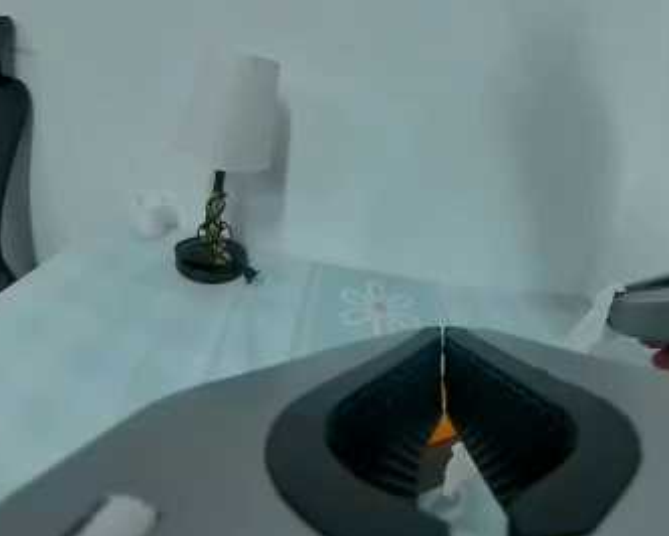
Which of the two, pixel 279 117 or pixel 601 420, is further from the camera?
pixel 279 117

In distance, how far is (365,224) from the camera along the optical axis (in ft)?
2.102

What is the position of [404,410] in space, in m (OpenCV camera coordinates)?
(0.018, 0.042, 0.089)

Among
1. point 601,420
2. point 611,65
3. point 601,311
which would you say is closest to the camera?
point 601,420

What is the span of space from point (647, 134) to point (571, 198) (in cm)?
30.1

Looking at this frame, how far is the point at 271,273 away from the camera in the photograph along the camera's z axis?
623mm

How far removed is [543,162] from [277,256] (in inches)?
24.33

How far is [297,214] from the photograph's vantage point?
2.116ft

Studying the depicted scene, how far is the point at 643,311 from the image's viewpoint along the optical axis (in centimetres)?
11.0

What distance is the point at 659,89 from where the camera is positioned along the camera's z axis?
0.378 m

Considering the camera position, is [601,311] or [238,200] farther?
[238,200]

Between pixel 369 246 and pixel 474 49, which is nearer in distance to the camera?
pixel 474 49

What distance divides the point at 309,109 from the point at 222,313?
0.382 m

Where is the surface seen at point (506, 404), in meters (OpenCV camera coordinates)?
(0.041, 0.038, 0.070)

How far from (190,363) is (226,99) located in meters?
0.354

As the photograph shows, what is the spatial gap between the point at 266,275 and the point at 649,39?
106.1cm

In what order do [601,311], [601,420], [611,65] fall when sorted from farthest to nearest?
[611,65]
[601,311]
[601,420]

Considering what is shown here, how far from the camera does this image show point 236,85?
1.327ft

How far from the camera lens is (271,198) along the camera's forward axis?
63.5 cm

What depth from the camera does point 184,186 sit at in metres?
0.646

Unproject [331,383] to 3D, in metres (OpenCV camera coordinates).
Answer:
(-0.002, 0.028, 0.078)

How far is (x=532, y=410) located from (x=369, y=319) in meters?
0.491

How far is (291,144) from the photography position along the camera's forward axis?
1.897 feet
